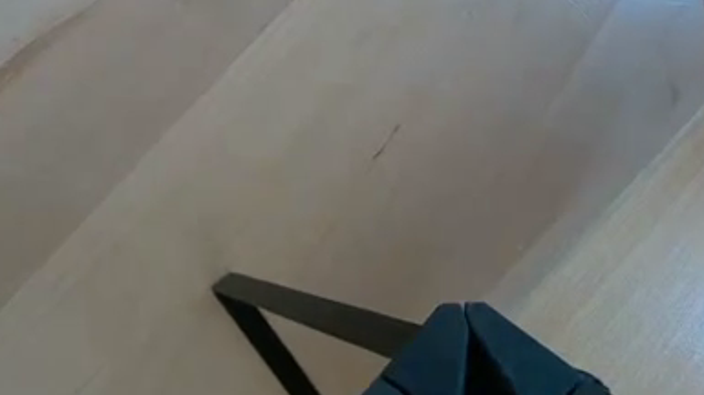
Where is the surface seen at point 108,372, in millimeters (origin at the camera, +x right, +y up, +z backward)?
(-90, -66, -226)

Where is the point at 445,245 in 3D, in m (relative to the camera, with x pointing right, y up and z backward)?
(0.049, -0.026, -0.307)

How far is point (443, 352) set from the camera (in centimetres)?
8.0

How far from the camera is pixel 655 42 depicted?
39.9cm

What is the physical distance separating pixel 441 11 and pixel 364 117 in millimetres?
73

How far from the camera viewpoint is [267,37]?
25.7cm

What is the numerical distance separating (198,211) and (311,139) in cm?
5.9

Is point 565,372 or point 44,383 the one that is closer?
point 565,372

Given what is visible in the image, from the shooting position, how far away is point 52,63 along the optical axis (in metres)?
0.217

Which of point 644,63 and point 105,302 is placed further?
point 644,63

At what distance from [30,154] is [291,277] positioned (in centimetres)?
11.0

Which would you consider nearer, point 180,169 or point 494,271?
point 180,169

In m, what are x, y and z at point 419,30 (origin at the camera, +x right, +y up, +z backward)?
(0.034, 0.083, -0.298)

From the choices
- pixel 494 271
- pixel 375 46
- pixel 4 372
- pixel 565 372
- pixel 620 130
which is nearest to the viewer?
pixel 565 372

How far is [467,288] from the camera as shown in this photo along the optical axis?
31.5 cm

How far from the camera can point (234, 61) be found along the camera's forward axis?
251mm

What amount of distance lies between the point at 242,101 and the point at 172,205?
0.051 m

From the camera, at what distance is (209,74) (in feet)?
0.805

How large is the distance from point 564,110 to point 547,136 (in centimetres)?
2.2

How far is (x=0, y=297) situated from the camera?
0.688 feet

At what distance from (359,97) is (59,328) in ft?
0.510

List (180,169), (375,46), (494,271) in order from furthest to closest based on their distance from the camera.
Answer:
1. (494,271)
2. (375,46)
3. (180,169)

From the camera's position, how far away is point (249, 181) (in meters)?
0.254
